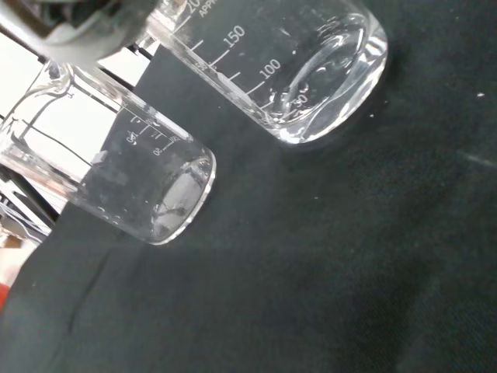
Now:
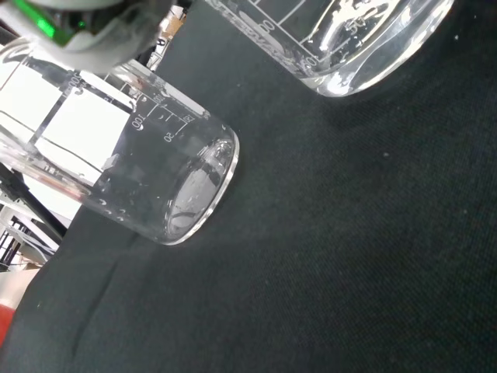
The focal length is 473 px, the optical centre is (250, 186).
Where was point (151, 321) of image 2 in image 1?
[138, 307]
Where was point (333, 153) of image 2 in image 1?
[283, 189]
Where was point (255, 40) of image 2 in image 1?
[228, 98]
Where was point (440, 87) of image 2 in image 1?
[356, 153]
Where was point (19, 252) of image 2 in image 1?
[0, 224]
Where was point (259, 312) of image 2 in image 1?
[221, 307]
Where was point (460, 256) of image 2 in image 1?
[347, 280]
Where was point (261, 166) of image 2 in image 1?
[231, 188]
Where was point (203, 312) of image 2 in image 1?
[180, 303]
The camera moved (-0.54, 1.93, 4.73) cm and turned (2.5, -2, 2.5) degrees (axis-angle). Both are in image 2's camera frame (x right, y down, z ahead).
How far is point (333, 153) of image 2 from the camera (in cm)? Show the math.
In image 1: (283, 189)
Lens distortion: small
Without the rotation = (283, 189) rotated by (-2.5, 2, -2.5) degrees = (300, 208)
Parallax in y = 208 - 153 = 55 px
Pixels from centre = 208 - 186 = 22 px
Depth = (focal length · move down - pixels from centre · move ahead) / parallax = (473 · 1.93 - 22 · 4.73) / 55 = (912.89 - 104.06) / 55 = 808.83 / 55 = 14.7 cm
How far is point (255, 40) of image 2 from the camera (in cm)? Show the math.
In image 1: (228, 98)
Lens distortion: small
Without the rotation = (228, 98) rotated by (-2.5, 2, -2.5) degrees = (241, 120)
Parallax in y = 120 - 40 = 80 px
Pixels from centre = 120 - 186 = -66 px
Depth = (focal length · move down - pixels from centre · move ahead) / parallax = (473 · 1.93 - (-66) · 4.73) / 80 = (912.89 - (-312.18)) / 80 = 1225.07 / 80 = 15.3 cm
